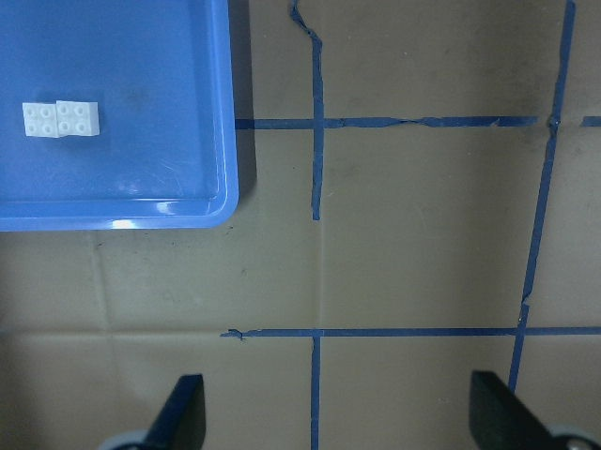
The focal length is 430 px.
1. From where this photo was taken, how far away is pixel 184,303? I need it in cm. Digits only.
49.8
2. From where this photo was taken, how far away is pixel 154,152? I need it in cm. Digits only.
44.7
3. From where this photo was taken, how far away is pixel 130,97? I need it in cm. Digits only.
43.1
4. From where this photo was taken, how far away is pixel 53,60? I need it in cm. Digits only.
42.1
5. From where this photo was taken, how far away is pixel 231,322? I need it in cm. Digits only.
50.5
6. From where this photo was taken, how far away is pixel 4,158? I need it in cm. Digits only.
45.0
